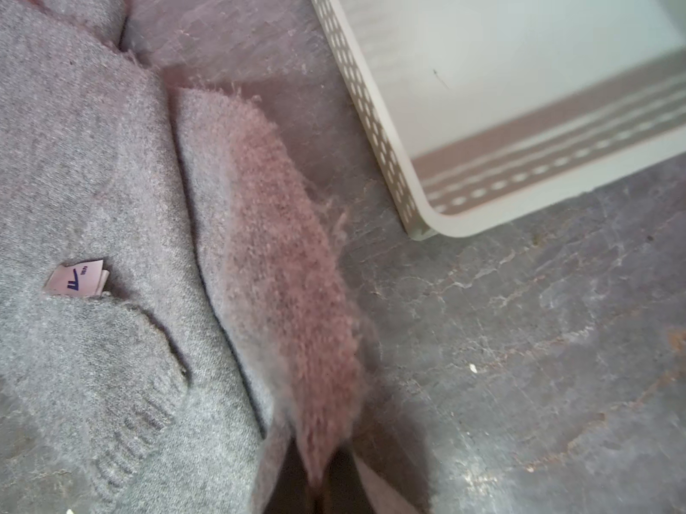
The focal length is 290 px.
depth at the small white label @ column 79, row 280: 188 millimetres.
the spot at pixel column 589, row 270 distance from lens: 222 millimetres.
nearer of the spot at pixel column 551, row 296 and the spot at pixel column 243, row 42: The spot at pixel column 551, row 296.
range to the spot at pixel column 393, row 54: 248 millimetres.
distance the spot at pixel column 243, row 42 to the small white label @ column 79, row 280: 239 millimetres.
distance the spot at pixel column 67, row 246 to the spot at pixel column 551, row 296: 350 millimetres.
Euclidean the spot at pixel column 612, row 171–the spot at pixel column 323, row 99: 197 millimetres.
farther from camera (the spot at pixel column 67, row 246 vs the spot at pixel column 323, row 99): The spot at pixel column 323, row 99.
